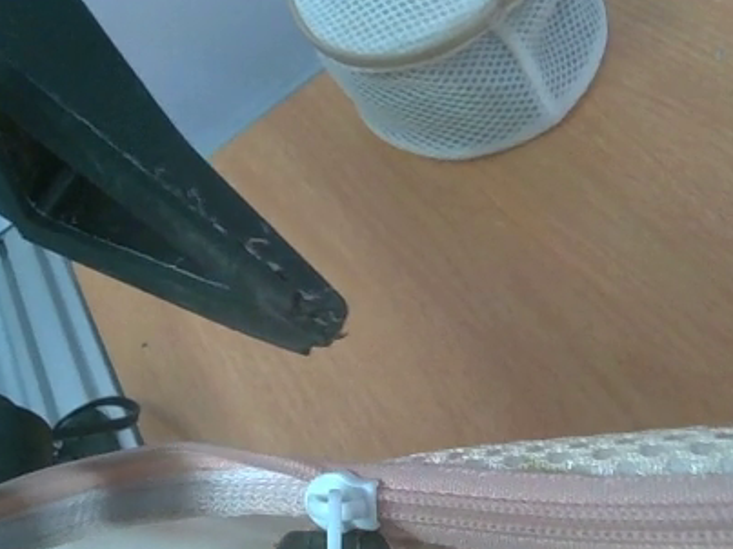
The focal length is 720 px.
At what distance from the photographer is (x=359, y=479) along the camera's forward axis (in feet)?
0.306

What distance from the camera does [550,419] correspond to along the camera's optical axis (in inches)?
13.13

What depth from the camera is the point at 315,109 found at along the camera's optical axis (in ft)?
1.689

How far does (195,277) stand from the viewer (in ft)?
0.335

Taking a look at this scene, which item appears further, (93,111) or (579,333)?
(579,333)

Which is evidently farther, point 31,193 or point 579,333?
point 579,333

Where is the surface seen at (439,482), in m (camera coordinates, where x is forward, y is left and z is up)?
(0.100, -0.010, -0.029)

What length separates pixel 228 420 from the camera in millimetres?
398

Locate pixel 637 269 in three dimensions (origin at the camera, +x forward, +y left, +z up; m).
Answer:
(0.357, -0.132, 0.002)

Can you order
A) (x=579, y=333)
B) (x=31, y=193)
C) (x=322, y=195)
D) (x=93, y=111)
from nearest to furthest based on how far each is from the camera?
(x=93, y=111), (x=31, y=193), (x=579, y=333), (x=322, y=195)

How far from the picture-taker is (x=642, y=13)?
44.6 cm

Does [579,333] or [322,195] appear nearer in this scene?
[579,333]

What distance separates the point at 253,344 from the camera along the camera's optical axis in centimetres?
42.1

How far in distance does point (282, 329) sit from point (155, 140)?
1.19 inches

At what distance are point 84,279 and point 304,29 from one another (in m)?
0.238

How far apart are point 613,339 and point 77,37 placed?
30.2 cm

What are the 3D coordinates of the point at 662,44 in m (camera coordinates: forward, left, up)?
(0.427, -0.169, 0.131)

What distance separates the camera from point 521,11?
0.379 metres

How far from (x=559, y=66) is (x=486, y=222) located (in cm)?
9.8

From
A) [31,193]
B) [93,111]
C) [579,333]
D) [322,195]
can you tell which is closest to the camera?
[93,111]

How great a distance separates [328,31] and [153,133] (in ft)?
1.100

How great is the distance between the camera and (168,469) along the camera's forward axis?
0.108 m
